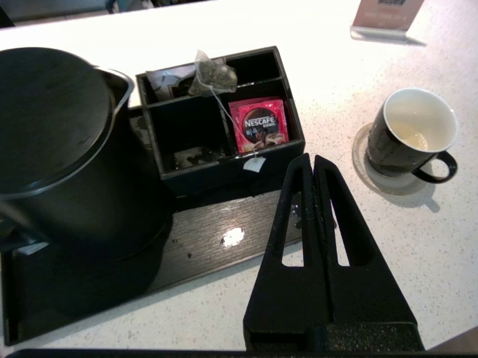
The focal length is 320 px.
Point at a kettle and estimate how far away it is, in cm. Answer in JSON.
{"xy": [49, 149], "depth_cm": 21.4}
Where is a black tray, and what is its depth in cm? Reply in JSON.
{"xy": [204, 248], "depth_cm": 37.8}
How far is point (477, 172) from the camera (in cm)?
46.2
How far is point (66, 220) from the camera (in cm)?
25.2
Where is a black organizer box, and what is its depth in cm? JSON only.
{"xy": [224, 163], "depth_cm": 34.8}
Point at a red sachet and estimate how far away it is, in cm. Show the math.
Position in the image: (259, 125)
Opposite edges: (234, 128), (284, 118)
Apparent size = sqrt((284 - 234)^2 + (128 - 118)^2) = 51 px
True size: about 6.1 cm
Depth = focal length * true size / apparent size = 320 * 6.1 / 51 = 38.3 cm
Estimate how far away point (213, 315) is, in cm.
35.7
